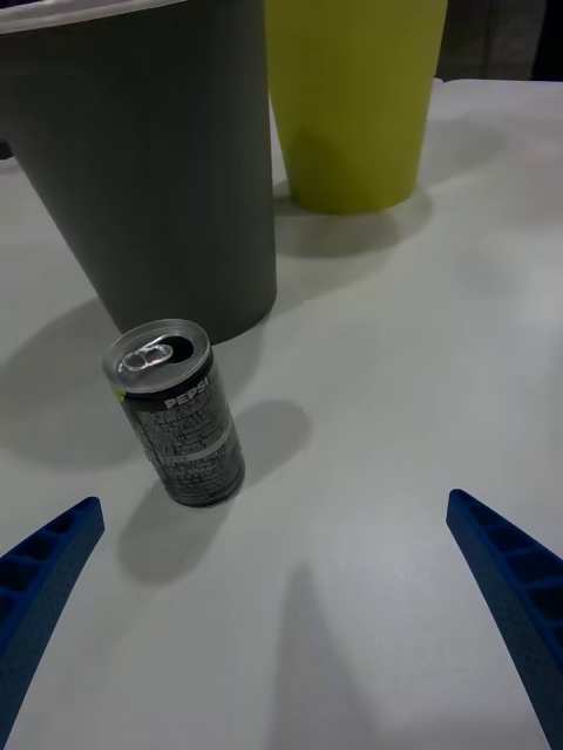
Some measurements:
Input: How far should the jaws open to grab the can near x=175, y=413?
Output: 1.9 inches
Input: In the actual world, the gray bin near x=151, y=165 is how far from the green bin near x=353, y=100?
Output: 10.3 inches
